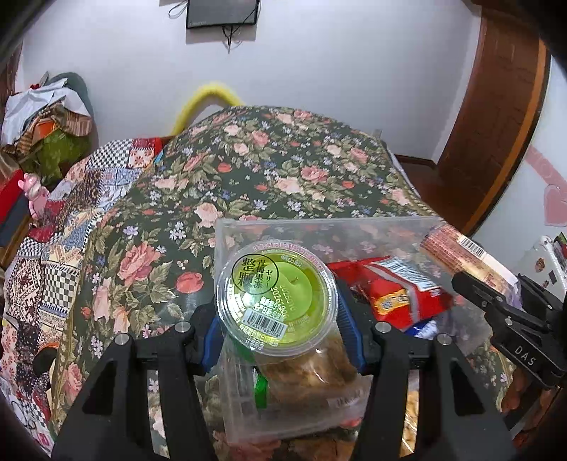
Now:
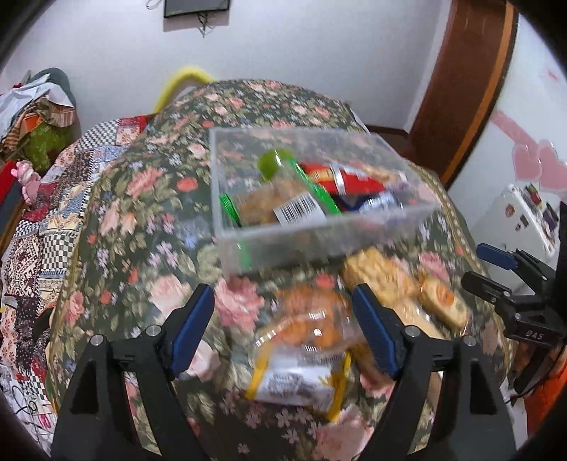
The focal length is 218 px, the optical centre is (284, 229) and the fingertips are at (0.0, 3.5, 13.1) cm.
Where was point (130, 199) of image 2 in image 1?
[122, 287]
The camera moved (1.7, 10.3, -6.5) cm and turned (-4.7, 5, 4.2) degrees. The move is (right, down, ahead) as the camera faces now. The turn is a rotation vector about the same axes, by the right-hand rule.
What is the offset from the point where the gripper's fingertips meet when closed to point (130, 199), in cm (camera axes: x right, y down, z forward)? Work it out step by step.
Match in image 1: (122, 287)
Lens distortion: too large to triangulate
Depth ≈ 24.0 cm
Right of the camera ≈ -20.8 cm
Down from the camera ≈ -4.0 cm
Offset = (right, down, depth) - fingertips = (-20.8, -4.0, 24.0) - (0.0, 3.5, 13.1) = (-20.8, -7.5, 10.9) cm
Would closing now pinch that exact spot? no
